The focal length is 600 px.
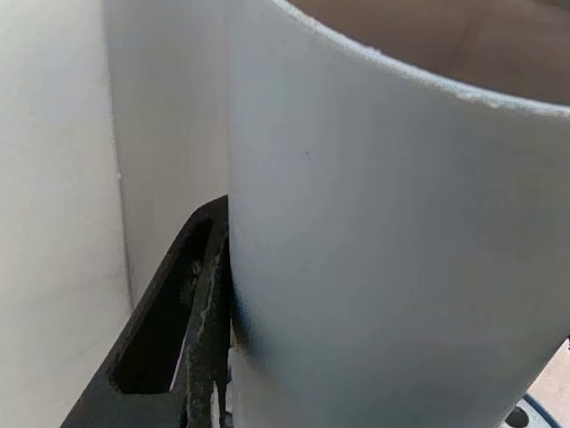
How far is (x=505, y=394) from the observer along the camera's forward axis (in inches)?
3.40

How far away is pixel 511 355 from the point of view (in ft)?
0.252

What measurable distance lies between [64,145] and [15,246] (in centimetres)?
1.9

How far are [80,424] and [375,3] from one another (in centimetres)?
8.0

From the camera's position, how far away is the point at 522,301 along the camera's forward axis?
0.067 m

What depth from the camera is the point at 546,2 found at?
0.098 meters

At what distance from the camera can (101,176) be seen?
100mm

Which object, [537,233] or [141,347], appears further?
[141,347]

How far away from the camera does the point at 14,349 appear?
0.110 m

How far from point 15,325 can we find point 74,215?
2.4 centimetres

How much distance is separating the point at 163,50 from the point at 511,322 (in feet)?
0.227

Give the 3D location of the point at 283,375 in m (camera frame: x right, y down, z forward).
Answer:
(0.000, 0.025, 0.092)

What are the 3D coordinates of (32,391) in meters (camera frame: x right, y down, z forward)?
(-0.049, 0.035, 0.119)

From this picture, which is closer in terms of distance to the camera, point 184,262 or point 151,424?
point 151,424

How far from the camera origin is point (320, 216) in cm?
6.6

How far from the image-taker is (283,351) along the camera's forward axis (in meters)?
0.088

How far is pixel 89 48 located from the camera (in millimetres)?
89

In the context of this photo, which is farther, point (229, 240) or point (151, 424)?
point (229, 240)

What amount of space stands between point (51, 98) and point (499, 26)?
7.5 cm

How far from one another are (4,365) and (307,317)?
65mm

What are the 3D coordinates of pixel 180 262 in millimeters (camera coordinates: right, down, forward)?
(-17, 8, 99)
